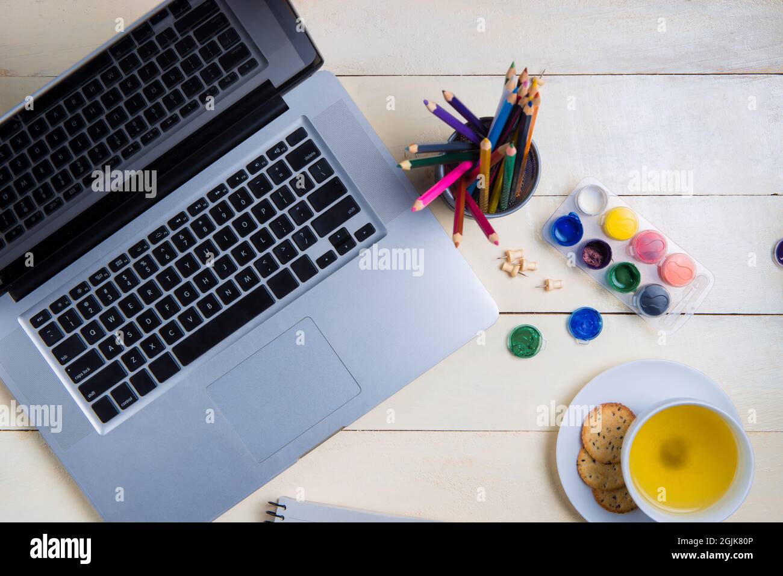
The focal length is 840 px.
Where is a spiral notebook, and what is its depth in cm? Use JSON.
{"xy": [329, 513], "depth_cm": 70.3}
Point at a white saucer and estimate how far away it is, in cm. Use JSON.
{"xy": [638, 399], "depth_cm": 69.3}
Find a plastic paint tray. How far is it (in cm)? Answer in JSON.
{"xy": [623, 254], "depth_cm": 71.3}
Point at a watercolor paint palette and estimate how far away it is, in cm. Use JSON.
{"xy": [628, 256], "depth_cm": 71.2}
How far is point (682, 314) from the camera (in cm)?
71.4
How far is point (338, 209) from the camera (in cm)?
64.9
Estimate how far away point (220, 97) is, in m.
0.644
